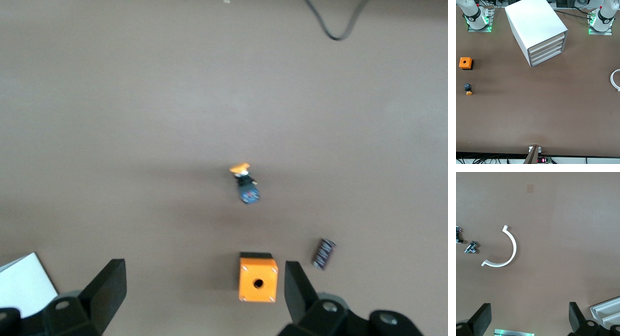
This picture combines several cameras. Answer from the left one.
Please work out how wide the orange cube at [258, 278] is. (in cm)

7.8 centimeters

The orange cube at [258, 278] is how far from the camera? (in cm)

54.5 centimeters

